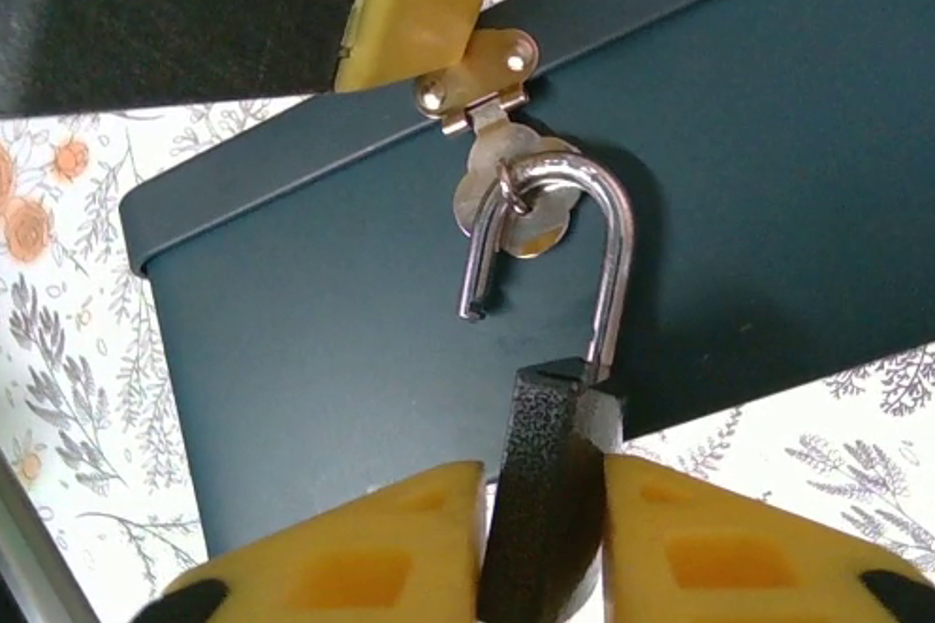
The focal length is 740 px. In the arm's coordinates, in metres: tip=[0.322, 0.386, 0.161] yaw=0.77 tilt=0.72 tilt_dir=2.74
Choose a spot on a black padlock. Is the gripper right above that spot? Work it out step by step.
Black padlock: pixel (548, 420)
Where the gripper would land: (539, 492)
Offset right in the image ≈ 0.006 m
Offset up in the image ≈ 0.010 m
Image right, in the arm's axes = (cos(yaw), sin(yaw)) = (cos(0.77), sin(0.77)) = (0.718, 0.696)
Image up, in the arm's axes = (-sin(yaw), cos(yaw)) = (-0.696, 0.718)
Move = offset right × image right + offset up × image up = 0.006 × (0.718, 0.696) + 0.010 × (-0.696, 0.718) = (-0.003, 0.011) m
New position = tip + move = (0.322, 0.386) + (-0.003, 0.011) = (0.319, 0.397) m
Distance to move = √((-0.003)² + 0.011²) = 0.011 m
Lined up (within 0.02 m)? 0.011 < 0.02, so yes
